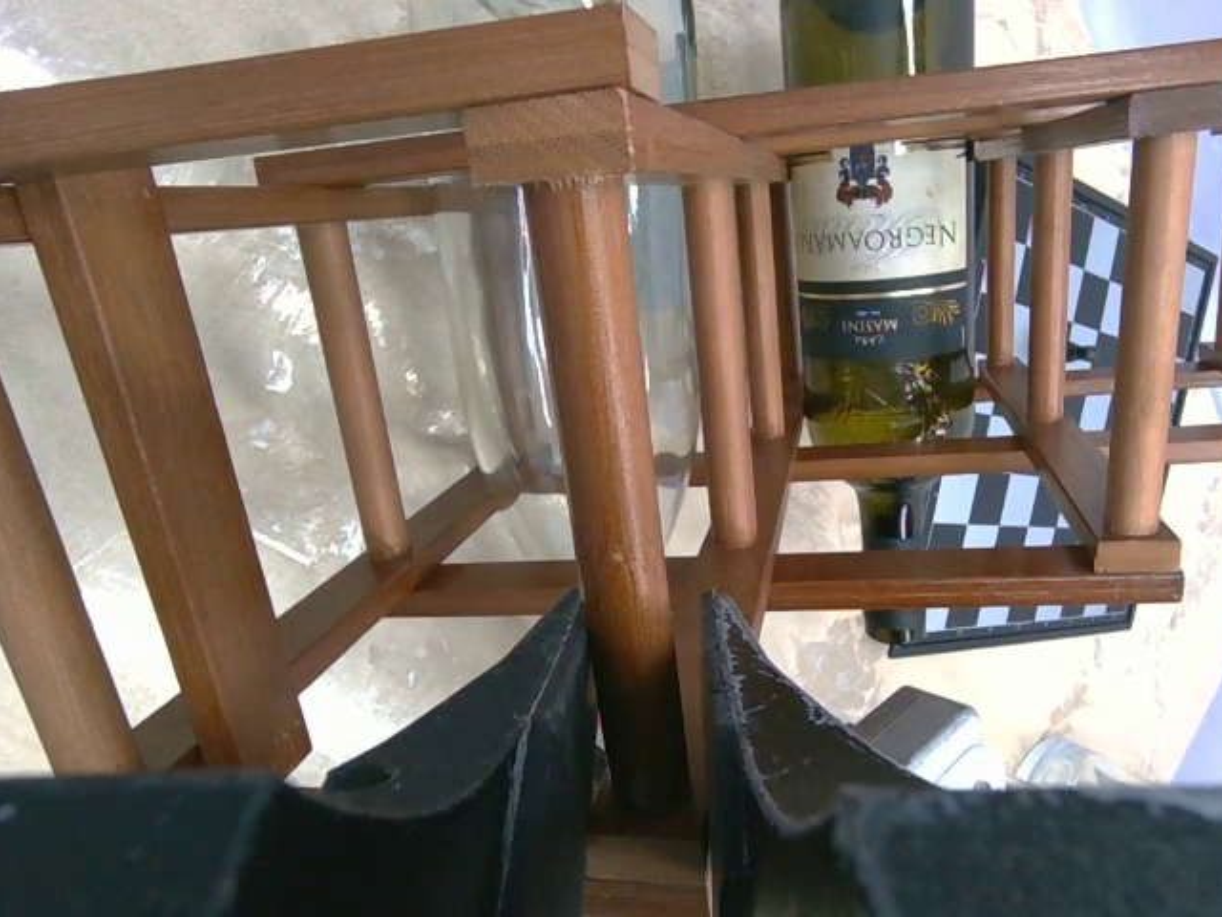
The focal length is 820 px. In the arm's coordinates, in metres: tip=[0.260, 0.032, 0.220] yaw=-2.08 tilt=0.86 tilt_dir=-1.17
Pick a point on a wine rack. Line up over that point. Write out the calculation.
Wine rack: at (10, 167)
Going straight down, the gripper lands at: (350, 436)
Gap right in the image ≈ -0.084 m
Gap up in the image ≈ 0.070 m
Image right, in the arm's axes = (cos(yaw), sin(yaw)) = (cos(-2.08), sin(-2.08)) = (-0.487, -0.873)
Image up, in the arm's axes = (-sin(yaw), cos(yaw)) = (0.873, -0.487)
Move = gap right × image right + gap up × image up = -0.084 × (-0.487, -0.873) + 0.070 × (0.873, -0.487) = (0.102, 0.039) m
Target = tip + move = (0.260, 0.032) + (0.102, 0.039) = (0.362, 0.071) m
Length of the move = √(0.102² + 0.039²) = 0.109 m
Lined up to begin with (within 0.02 m)? 0.109 ≥ 0.02, so no
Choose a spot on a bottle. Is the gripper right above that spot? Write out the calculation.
Bottle: at (881, 195)
Going straight down, the gripper lands at: (350, 436)
Gap right in the image ≈ 0.171 m
Gap up in the image ≈ 0.093 m
Image right, in the arm's axes = (cos(yaw), sin(yaw)) = (cos(-2.08), sin(-2.08)) = (-0.487, -0.873)
Image up, in the arm's axes = (-sin(yaw), cos(yaw)) = (0.873, -0.487)
Move = gap right × image right + gap up × image up = 0.171 × (-0.487, -0.873) + 0.093 × (0.873, -0.487) = (-0.002, -0.195) m
Target = tip + move = (0.260, 0.032) + (-0.002, -0.195) = (0.258, -0.163) m
Length of the move = √((-0.002)² + (-0.195)²) = 0.195 m
Lined up (within 0.02 m)? 0.195 ≥ 0.02, so no
